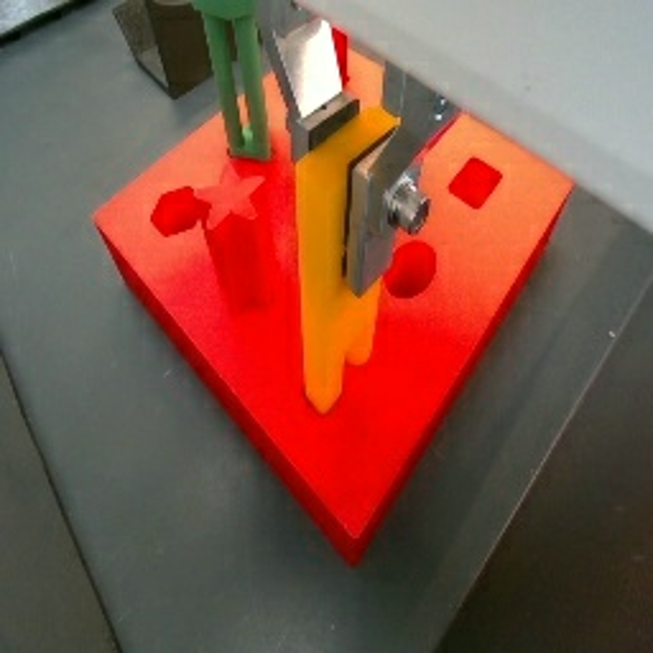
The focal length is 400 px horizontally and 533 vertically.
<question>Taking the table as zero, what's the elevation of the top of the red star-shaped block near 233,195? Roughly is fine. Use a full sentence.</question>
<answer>The top of the red star-shaped block near 233,195 is 4 inches above the table.</answer>
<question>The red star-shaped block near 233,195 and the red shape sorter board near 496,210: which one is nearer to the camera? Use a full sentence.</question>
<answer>Looking at the red star-shaped block near 233,195 and the red shape sorter board near 496,210, the camera sits closer to the red star-shaped block.</answer>
